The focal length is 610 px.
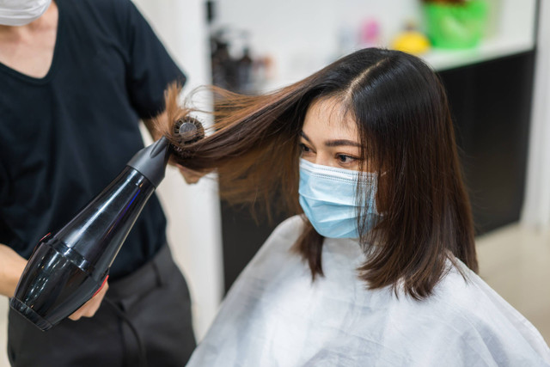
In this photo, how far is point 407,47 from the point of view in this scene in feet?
10.2

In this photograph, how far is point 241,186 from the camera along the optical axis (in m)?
1.36

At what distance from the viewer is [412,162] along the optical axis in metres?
1.02

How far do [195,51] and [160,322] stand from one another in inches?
44.3

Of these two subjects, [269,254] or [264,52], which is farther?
[264,52]

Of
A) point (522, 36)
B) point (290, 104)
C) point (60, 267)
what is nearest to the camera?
point (60, 267)

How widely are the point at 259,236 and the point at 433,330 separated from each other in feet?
5.42

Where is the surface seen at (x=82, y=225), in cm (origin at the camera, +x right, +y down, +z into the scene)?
(-29, 6, 94)

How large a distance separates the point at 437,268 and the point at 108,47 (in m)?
0.77

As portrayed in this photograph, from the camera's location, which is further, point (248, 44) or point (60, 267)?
point (248, 44)

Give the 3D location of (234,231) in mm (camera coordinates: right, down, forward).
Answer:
(-170, 201, 2564)

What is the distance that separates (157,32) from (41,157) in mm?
1086

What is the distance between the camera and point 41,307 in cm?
94

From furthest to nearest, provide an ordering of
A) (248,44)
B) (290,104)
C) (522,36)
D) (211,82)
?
(522,36)
(248,44)
(211,82)
(290,104)

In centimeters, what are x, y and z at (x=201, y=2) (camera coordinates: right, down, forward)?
(-26, -64, 215)

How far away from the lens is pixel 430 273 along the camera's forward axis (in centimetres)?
104

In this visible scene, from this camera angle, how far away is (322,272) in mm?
1250

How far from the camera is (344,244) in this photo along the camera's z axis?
49.1 inches

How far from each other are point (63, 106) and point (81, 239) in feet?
1.13

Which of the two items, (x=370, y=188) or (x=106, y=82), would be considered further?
(x=106, y=82)

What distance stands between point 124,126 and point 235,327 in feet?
1.60

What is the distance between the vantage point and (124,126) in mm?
1275

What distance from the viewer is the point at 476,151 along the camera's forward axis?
3.21 meters
